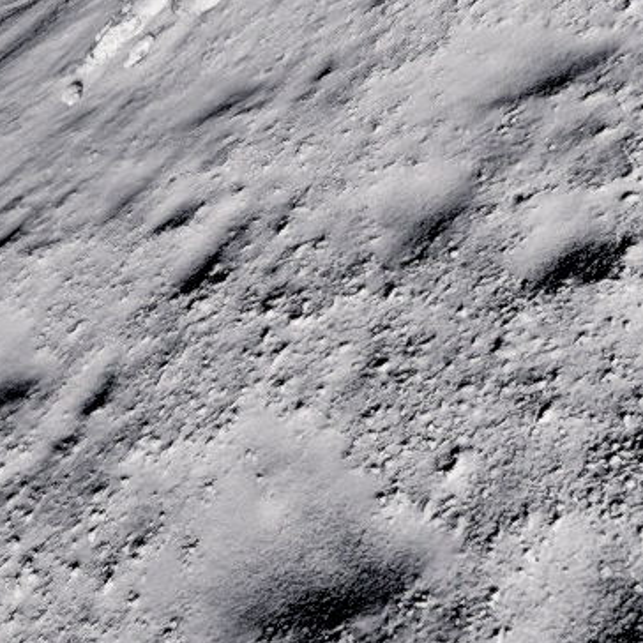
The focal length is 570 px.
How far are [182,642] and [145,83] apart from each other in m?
8.26

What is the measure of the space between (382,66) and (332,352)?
11.2ft

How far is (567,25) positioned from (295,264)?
3.25 m

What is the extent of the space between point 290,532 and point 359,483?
1.64 ft

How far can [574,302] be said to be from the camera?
11.0 feet

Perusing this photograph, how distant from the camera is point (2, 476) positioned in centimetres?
508

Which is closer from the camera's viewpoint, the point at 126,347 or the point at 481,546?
the point at 481,546

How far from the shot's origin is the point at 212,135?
6.70 m

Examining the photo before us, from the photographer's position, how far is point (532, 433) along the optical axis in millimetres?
3081

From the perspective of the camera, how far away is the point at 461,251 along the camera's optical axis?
397 centimetres

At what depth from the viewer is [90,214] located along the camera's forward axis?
7.03 meters

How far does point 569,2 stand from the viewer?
483 centimetres

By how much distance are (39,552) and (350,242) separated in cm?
321

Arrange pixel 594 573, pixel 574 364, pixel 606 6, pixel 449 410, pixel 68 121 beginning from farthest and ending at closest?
pixel 68 121, pixel 606 6, pixel 449 410, pixel 574 364, pixel 594 573

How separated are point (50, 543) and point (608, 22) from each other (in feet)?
19.9

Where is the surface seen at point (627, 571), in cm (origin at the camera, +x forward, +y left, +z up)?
(257, -138, -110)

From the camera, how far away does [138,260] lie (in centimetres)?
591

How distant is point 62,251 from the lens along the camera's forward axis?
22.3ft

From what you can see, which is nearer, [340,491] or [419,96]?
[340,491]

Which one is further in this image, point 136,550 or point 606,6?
point 606,6

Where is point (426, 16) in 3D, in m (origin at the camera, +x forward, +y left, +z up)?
(5.81, -1.16, 3.35)

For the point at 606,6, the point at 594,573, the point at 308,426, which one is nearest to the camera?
the point at 594,573

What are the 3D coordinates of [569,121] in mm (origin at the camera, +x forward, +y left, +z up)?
(4117, -1927, 1558)
